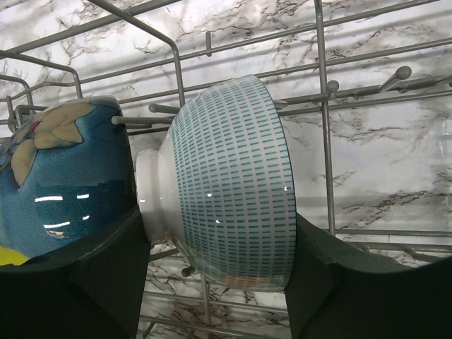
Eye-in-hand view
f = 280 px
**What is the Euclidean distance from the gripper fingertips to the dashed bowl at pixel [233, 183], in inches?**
2

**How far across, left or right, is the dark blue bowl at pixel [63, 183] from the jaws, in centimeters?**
7 to the left

